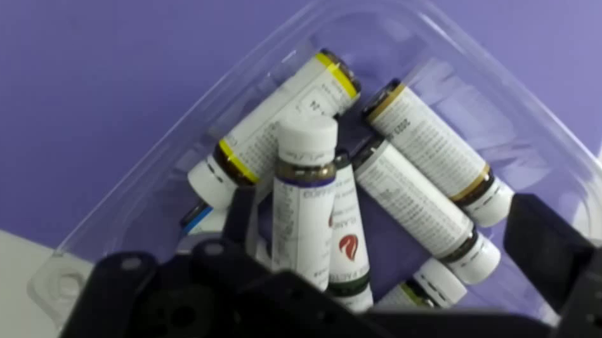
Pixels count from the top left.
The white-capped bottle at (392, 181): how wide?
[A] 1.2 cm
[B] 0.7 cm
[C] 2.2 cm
C
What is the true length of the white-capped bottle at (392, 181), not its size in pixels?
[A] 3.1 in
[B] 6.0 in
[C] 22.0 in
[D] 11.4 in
A
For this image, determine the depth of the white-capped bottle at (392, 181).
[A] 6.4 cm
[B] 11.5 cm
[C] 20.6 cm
C
